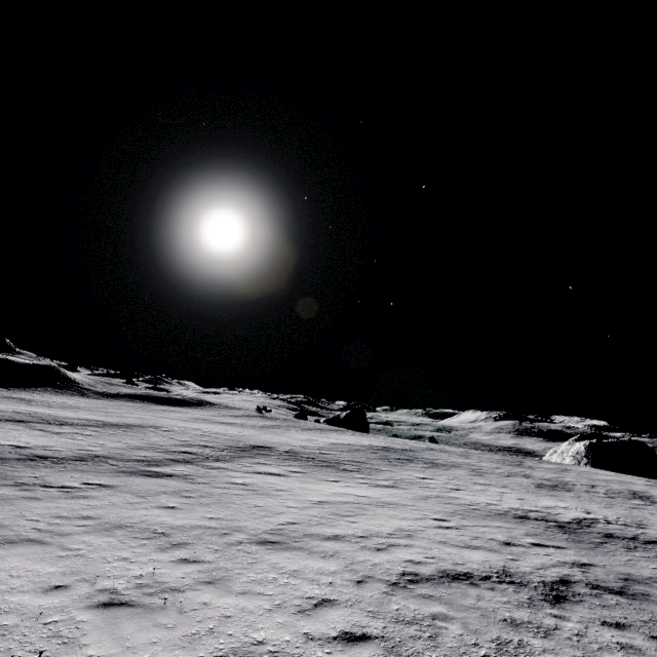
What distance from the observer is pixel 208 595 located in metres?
6.14

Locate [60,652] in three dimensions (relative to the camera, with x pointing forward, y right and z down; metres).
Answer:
(4.41, -3.60, 4.35)

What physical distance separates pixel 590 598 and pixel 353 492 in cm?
1026

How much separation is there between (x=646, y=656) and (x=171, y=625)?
831cm

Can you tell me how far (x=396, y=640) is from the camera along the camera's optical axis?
5.49 m

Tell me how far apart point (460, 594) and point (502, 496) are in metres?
16.0

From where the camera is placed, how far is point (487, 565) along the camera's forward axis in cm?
924

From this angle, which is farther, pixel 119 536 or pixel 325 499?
pixel 325 499

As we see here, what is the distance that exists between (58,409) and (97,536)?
132 ft

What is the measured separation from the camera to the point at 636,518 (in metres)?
18.6

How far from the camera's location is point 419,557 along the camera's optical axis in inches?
360

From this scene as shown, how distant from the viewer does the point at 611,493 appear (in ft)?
90.4

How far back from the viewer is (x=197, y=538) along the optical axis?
877cm

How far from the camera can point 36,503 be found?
33.2 ft

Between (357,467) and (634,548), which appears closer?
(634,548)

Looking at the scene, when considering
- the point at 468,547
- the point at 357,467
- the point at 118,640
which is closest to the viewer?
the point at 118,640

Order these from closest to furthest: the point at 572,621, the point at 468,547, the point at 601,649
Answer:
the point at 601,649 → the point at 572,621 → the point at 468,547

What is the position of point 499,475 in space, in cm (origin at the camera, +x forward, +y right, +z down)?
(2978, 1550, 1336)

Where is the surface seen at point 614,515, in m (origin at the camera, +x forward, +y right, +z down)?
(18.64, 16.22, 10.63)

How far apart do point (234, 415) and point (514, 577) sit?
62.5 metres

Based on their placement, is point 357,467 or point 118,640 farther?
point 357,467

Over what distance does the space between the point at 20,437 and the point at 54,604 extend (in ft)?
68.7

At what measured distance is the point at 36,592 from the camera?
566 cm
